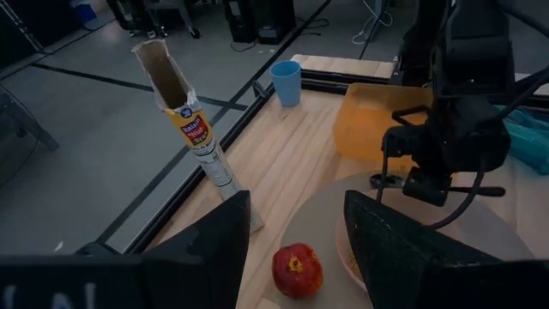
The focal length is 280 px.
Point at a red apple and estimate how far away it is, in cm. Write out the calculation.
Pixel: (298, 275)
Edge pixels: (274, 279), (320, 264)
Size in the image = √((320 − 274)² + (279 − 264)²) = 48 px
True size ≈ 6.7 cm
Distance = focal length × true size / size in the image = 280 × 6.7 / 48 = 39.1 cm
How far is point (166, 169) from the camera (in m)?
1.987
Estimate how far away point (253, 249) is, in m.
0.496
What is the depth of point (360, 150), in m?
0.594
